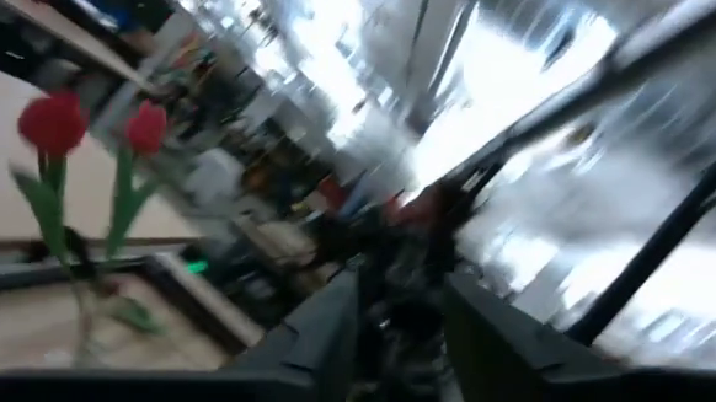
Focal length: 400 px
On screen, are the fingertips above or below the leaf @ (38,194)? below
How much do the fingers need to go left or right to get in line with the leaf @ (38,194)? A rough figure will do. 24 cm left
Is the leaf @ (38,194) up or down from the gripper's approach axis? down
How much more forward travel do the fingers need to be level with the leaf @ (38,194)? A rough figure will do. 17 cm
